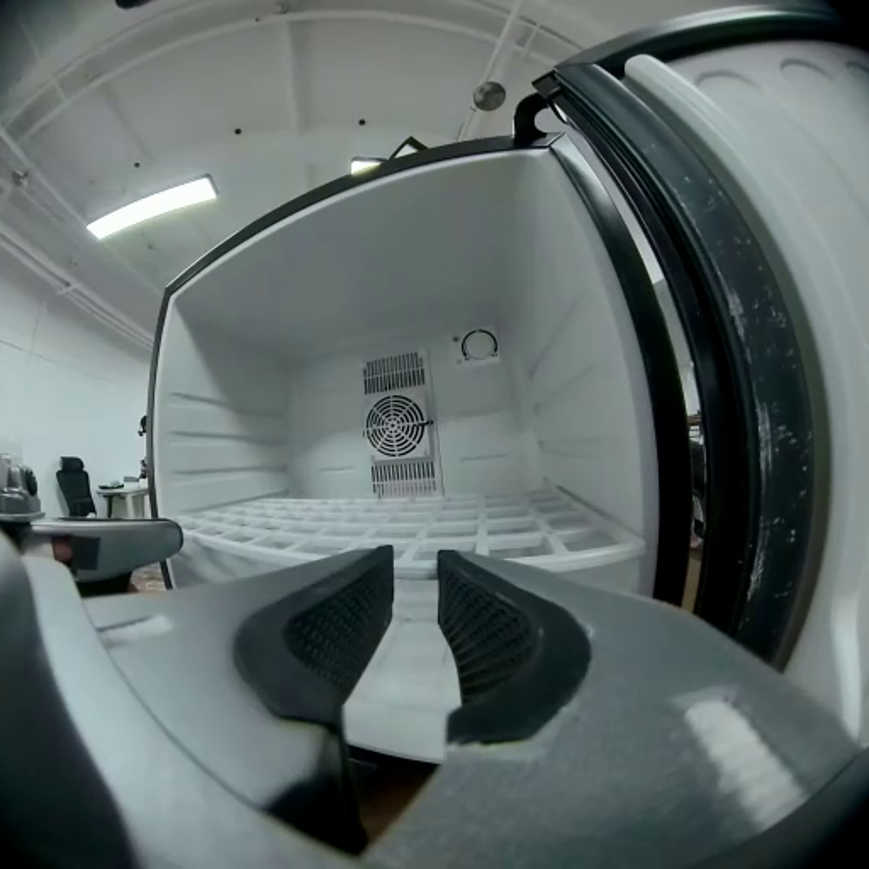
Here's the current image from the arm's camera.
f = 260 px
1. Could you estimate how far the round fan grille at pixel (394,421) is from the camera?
33.9 cm
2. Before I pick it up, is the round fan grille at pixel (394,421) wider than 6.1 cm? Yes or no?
yes
